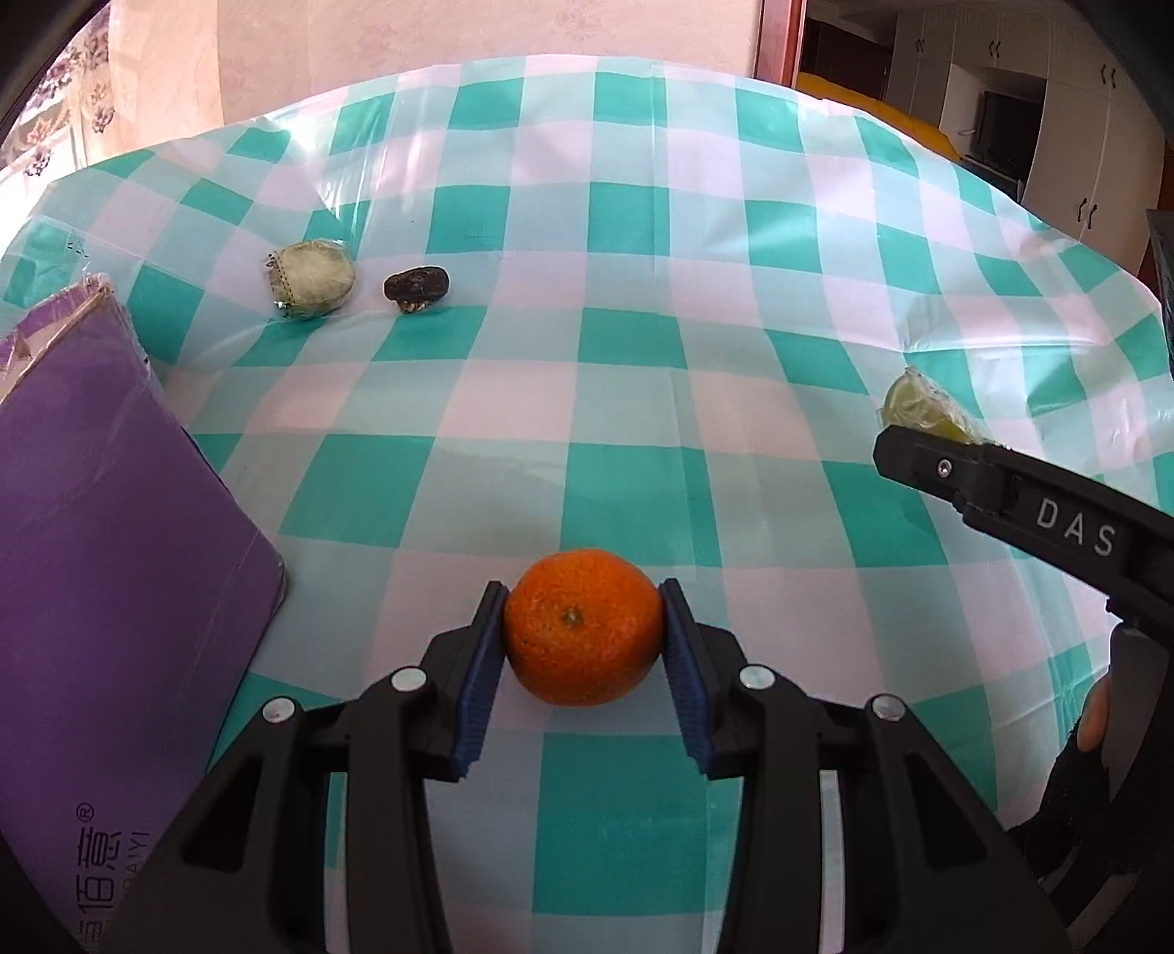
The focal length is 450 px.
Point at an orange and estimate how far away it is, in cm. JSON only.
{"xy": [580, 614], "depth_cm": 9.6}
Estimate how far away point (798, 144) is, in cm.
25.4
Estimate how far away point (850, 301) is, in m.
0.265
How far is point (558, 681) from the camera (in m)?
0.094
